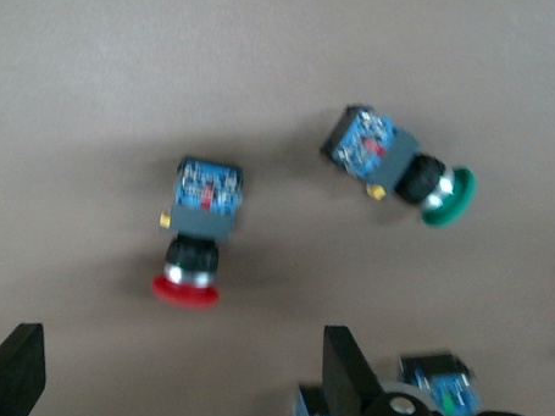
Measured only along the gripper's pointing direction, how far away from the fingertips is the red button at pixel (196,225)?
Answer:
About 0.089 meters.
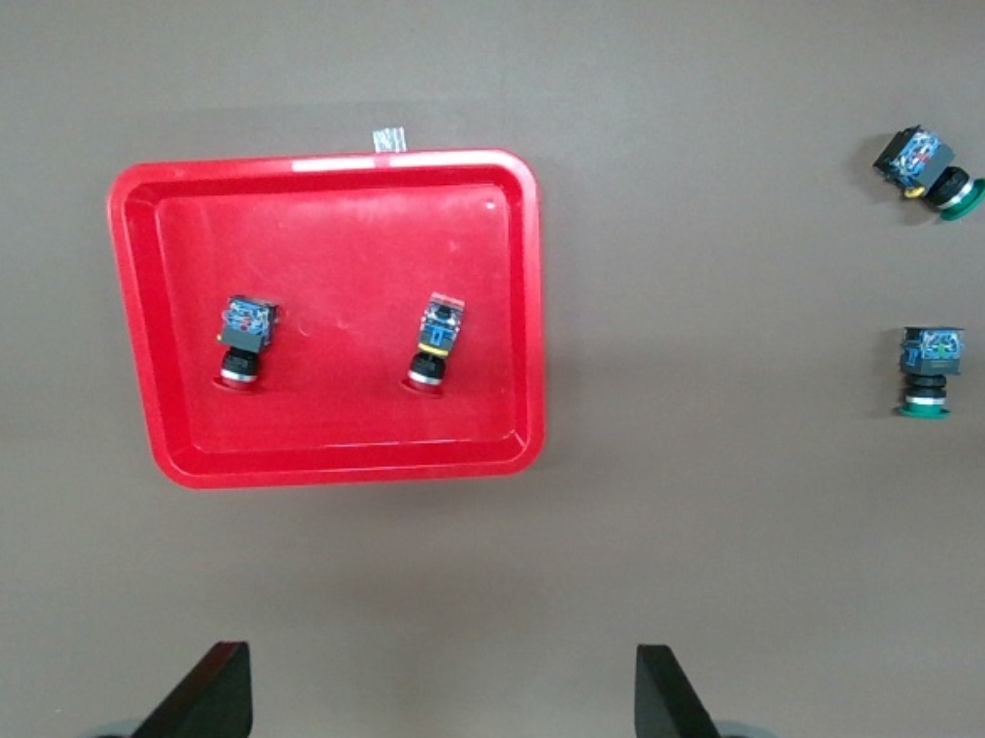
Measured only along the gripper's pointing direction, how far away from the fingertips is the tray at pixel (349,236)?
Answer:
About 0.384 meters.
